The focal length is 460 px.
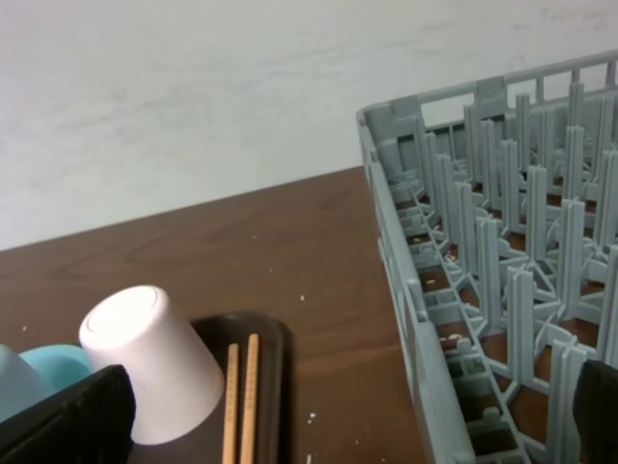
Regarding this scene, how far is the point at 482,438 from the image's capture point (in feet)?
0.776

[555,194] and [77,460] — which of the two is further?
[555,194]

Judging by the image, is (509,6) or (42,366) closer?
(42,366)

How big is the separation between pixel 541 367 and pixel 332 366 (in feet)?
0.453

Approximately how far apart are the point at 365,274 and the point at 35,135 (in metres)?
0.456

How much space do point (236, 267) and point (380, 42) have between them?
315mm

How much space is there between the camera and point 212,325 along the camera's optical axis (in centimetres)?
39.0

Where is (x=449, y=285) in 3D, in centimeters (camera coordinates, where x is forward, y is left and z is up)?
(34.9, -11.0, -4.2)

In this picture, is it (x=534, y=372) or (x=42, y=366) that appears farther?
(x=42, y=366)

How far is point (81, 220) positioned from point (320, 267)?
0.389 m

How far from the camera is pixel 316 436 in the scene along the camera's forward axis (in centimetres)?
27.7

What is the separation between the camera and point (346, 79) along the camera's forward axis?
0.562m

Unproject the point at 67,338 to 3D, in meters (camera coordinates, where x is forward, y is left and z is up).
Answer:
(0.438, 0.223, -0.099)

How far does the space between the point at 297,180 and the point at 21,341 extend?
14.11 inches

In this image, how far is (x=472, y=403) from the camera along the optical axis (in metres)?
0.258

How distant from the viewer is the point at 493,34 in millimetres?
539

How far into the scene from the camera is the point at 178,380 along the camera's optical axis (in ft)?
0.975

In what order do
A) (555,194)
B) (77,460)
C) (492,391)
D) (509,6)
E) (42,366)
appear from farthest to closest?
(509,6), (555,194), (42,366), (492,391), (77,460)

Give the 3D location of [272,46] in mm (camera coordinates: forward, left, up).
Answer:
(542, 42, 218)

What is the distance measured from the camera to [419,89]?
569 mm

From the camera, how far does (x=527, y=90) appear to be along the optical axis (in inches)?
18.98

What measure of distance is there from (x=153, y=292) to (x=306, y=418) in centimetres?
12.7

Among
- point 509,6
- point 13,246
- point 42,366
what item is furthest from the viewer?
point 13,246
